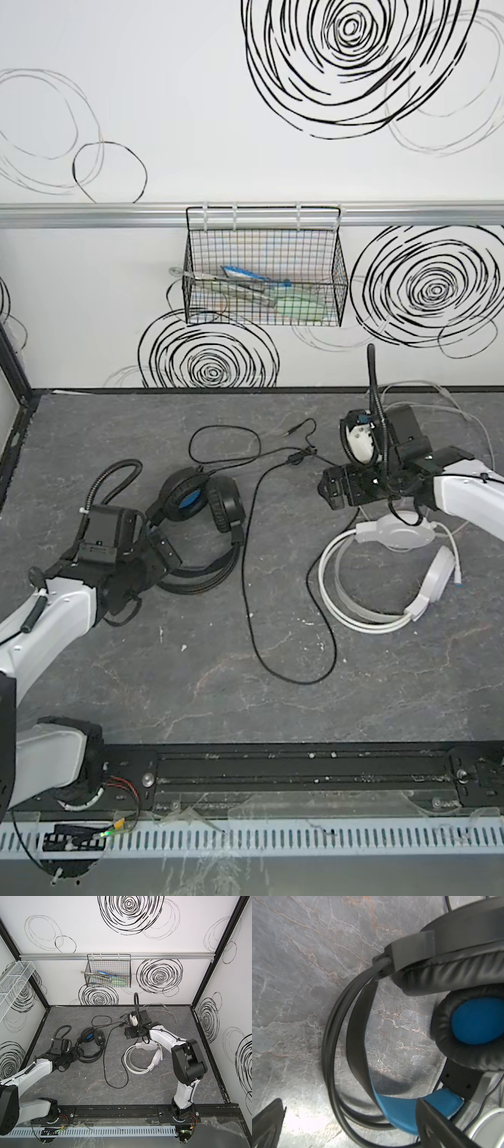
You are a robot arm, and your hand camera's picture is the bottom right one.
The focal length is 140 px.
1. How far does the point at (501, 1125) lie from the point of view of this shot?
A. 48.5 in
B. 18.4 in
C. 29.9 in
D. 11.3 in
D.
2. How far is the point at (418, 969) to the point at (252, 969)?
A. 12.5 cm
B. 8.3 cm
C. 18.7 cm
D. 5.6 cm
A.
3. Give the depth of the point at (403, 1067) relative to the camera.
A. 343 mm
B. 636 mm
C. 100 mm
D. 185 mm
D.
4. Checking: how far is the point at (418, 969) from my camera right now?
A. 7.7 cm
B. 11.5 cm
B.
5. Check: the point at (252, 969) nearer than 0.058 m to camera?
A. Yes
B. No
B.
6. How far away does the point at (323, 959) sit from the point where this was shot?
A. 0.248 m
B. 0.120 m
B.
